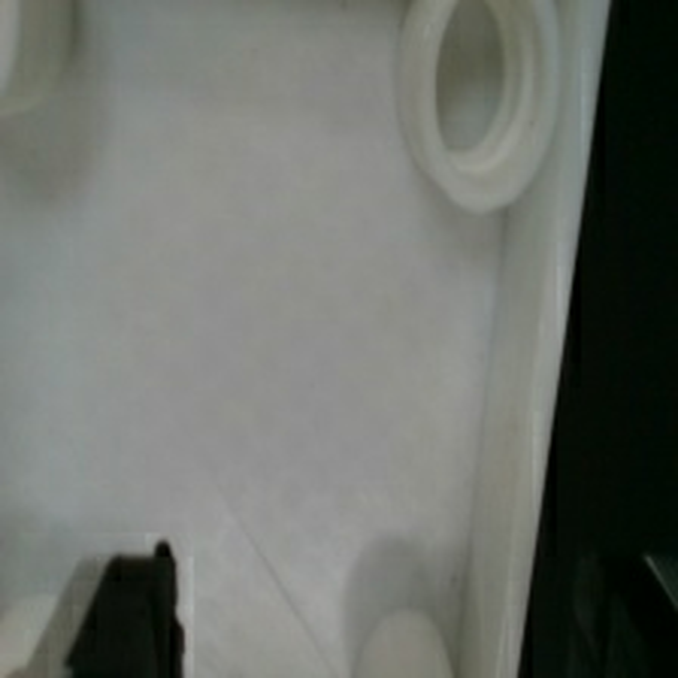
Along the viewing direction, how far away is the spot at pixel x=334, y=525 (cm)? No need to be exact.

Roughly 15 cm from the viewpoint.

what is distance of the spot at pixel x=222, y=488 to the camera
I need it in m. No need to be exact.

Depth: 0.15 m.

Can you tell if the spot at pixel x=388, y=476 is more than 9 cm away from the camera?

yes

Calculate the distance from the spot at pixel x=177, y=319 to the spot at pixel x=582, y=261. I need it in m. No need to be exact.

It's about 0.12 m.

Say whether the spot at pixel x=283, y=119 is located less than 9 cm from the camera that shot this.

no

